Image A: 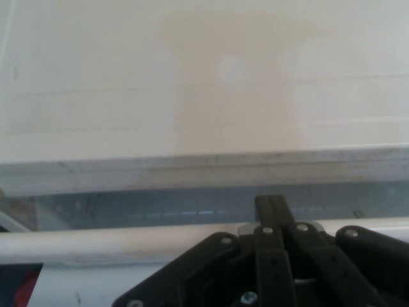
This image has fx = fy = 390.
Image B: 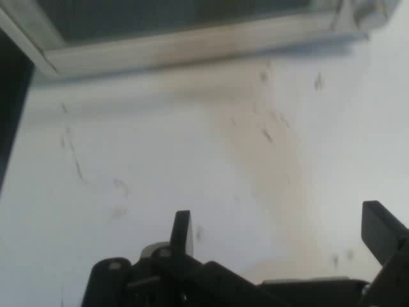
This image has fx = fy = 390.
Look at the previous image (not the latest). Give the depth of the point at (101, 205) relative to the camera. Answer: 52.1 centimetres
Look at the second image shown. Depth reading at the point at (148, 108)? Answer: 55.7 centimetres
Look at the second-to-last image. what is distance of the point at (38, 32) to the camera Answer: 29.2 centimetres
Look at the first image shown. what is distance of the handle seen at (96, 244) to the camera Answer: 23.2 centimetres
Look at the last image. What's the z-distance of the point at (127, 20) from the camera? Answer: 49.8 centimetres
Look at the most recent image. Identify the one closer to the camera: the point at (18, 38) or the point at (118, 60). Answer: the point at (18, 38)
